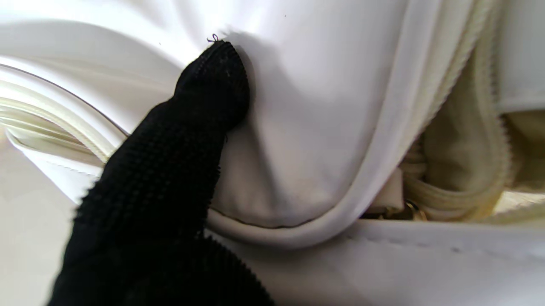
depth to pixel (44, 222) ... 531mm.
